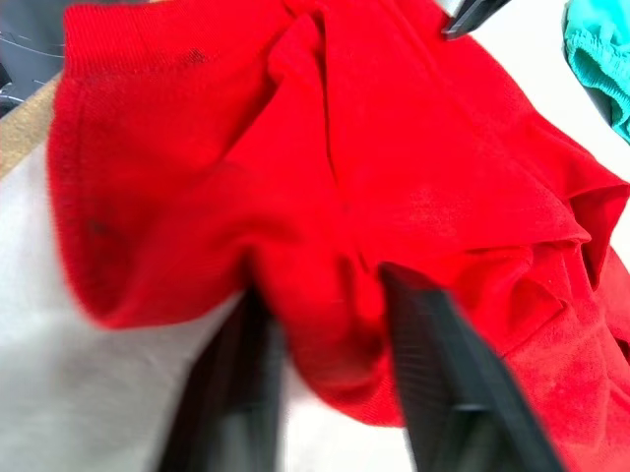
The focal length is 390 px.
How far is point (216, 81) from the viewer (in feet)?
0.329

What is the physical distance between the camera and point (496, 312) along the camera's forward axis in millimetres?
132

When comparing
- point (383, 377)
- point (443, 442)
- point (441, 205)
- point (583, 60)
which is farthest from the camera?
point (583, 60)

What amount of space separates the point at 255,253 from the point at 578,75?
37.9 cm

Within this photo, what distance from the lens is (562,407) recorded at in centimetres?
13.8

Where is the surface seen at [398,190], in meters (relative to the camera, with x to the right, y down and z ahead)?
(0.026, -0.014, 0.122)

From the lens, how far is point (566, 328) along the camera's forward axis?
0.140m

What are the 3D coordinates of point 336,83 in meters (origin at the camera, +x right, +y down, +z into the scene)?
(0.006, -0.045, 0.115)

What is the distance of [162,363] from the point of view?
0.079m

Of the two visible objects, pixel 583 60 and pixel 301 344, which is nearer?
pixel 301 344

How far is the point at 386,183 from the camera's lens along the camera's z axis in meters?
0.120

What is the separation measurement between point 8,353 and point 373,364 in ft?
0.256

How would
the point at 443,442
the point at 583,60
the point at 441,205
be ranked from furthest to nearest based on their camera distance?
the point at 583,60
the point at 441,205
the point at 443,442

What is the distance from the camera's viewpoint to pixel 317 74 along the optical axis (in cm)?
11.3

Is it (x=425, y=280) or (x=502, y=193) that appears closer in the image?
(x=425, y=280)

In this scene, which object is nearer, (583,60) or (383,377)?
(383,377)

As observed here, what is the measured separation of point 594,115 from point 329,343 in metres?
0.374

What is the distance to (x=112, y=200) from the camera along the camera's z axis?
3.20 inches

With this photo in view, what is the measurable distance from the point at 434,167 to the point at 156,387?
0.349 feet

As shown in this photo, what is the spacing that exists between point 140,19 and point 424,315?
3.70 inches

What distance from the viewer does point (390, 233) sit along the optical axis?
0.116 meters

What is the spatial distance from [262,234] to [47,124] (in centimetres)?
5.1

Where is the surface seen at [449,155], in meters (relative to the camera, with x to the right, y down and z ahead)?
(0.048, -0.028, 0.138)
